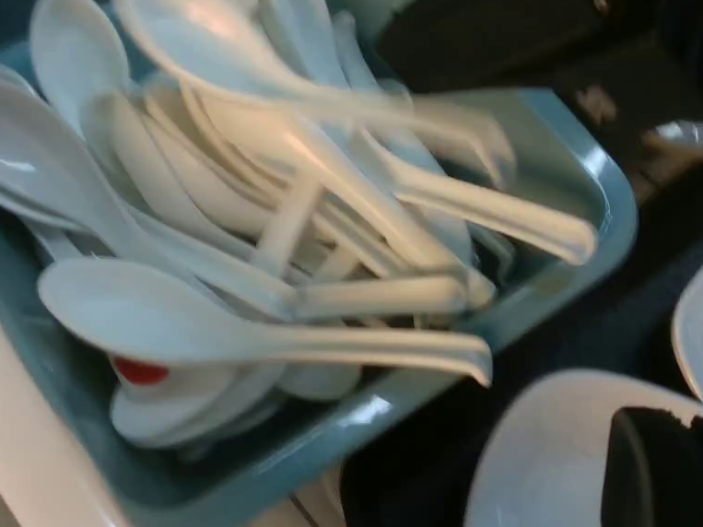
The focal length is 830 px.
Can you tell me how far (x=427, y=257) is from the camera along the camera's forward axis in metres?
0.32

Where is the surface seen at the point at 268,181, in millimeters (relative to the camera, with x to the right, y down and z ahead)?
(-33, -33, 332)

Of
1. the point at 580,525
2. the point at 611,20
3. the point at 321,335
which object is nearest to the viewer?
the point at 611,20

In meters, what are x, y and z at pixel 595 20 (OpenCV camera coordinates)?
(0.050, -0.050, 0.168)

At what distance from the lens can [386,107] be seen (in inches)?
13.52

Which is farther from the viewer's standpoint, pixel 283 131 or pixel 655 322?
pixel 655 322

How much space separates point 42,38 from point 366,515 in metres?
0.24

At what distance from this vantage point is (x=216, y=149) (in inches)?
13.11

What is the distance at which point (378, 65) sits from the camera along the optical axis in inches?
15.47

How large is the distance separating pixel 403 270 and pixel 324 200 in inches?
1.64

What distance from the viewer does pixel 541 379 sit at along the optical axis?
1.120 ft

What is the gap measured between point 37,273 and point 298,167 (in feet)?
0.36

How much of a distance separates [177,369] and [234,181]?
0.263ft

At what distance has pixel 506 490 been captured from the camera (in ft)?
1.11

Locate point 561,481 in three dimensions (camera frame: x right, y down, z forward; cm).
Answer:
(8.9, 9.2, 35.0)

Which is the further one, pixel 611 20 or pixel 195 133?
pixel 195 133

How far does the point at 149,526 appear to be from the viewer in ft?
0.82

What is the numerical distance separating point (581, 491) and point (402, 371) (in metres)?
0.12

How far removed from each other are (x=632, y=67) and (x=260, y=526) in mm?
237

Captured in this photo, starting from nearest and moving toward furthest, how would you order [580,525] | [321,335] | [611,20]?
1. [611,20]
2. [321,335]
3. [580,525]

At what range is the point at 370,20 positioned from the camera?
15.21 inches

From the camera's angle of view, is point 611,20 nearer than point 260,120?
Yes

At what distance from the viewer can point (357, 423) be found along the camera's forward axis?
10.74 inches
